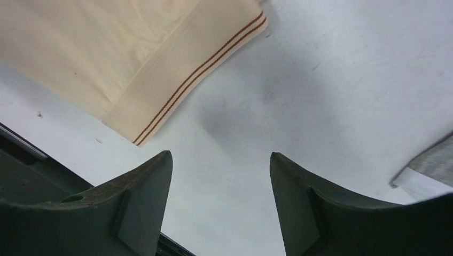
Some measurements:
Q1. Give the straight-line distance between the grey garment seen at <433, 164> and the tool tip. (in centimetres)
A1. 17.4 centimetres.

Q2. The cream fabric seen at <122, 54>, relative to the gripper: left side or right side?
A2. Left.

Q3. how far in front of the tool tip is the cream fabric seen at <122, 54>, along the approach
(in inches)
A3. 2.3 inches.

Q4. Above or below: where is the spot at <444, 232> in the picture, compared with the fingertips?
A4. Below.

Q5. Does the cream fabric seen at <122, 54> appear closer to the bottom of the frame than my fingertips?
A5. No.

